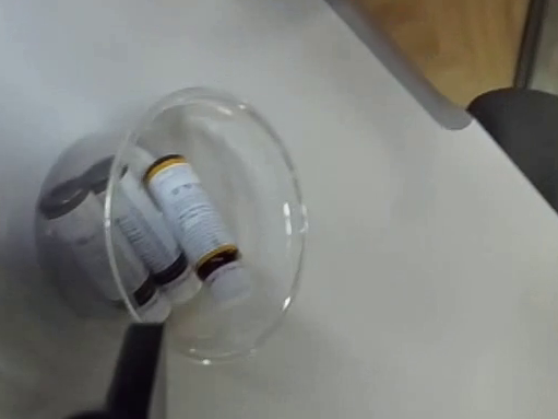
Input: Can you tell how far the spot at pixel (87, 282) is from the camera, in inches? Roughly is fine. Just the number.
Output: 14
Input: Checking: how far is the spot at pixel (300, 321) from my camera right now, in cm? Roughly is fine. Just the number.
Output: 49
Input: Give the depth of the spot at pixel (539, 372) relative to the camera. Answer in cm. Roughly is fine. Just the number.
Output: 75
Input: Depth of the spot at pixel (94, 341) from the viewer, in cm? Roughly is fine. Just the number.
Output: 38
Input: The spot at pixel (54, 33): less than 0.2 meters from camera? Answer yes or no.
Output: No
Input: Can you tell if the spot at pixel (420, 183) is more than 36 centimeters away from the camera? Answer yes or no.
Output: Yes
